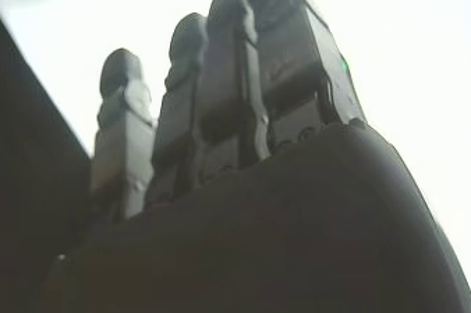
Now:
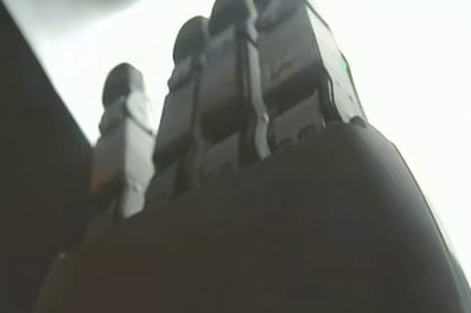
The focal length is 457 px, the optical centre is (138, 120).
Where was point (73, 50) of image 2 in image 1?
[42, 19]
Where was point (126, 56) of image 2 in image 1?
[96, 24]
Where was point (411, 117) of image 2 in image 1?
[372, 81]
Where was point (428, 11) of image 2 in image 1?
out of view
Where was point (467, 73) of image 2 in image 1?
[424, 36]
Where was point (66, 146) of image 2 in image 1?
[38, 117]
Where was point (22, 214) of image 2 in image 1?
out of view
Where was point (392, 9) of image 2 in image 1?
out of view
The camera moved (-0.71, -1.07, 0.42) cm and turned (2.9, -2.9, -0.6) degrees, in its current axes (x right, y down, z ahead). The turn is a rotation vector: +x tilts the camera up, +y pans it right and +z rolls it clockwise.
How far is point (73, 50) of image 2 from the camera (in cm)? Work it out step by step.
In image 1: (42, 19)
Lens distortion: small
With the camera's turn undone = (42, 19) rotated by (-2.9, 2.9, 0.6) degrees = (68, 43)
Disparity in y = 43 - 50 = -7 px, too small to triangulate
Estimated depth ~ 63.8 cm
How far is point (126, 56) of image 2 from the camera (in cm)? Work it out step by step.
In image 1: (96, 24)
Lens distortion: small
With the camera's turn undone = (96, 24) rotated by (-2.9, 2.9, 0.6) degrees = (120, 48)
Disparity in y = 48 - 56 = -8 px, too small to triangulate
Estimated depth ~ 58.9 cm
